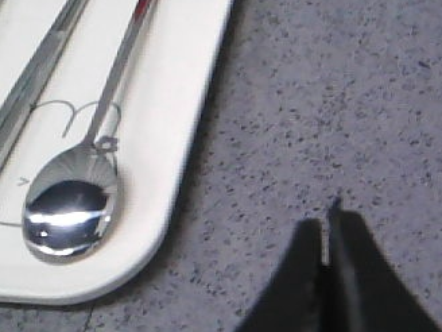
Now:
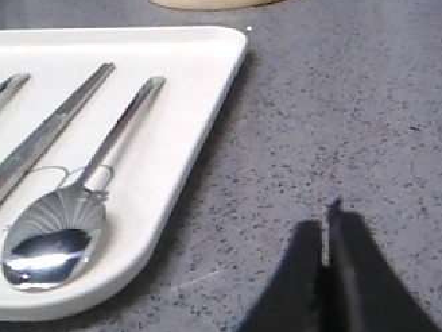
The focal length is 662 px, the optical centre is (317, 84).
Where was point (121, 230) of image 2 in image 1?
[136, 191]
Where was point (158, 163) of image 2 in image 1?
[164, 101]
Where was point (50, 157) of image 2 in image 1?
[54, 87]
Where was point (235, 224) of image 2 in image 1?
[244, 185]
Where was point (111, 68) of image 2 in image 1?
out of view
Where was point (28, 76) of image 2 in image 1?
out of view
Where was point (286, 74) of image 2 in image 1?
out of view
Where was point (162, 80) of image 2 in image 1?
out of view
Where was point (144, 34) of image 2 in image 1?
out of view
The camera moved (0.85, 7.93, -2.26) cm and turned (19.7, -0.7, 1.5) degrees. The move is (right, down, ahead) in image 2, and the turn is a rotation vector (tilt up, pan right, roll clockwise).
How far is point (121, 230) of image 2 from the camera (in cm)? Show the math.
In image 1: (136, 191)
Lens distortion: small
Without the rotation = (136, 191) rotated by (-19.7, 0.7, -1.5) degrees = (129, 454)
Shift in y = 454 - 230 = 224 px
Pixels from centre = 454 - 84 = 370 px
Depth = (focal length × move down - pixels from centre × move ahead) / shift = (662 × 7.93 - 370 × (-2.26)) / 224 = (5249.66 - (-836.2)) / 224 = 6085.86 / 224 = 27.2 cm
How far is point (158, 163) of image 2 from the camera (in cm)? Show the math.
In image 1: (164, 101)
Lens distortion: small
Without the rotation = (164, 101) rotated by (-19.7, 0.7, -1.5) degrees = (165, 344)
Shift in y = 344 - 163 = 181 px
Pixels from centre = 344 - 84 = 260 px
Depth = (focal length × move down - pixels from centre × move ahead) / shift = (662 × 7.93 - 260 × (-2.26)) / 181 = (5249.66 - (-587.6)) / 181 = 5837.26 / 181 = 32.3 cm
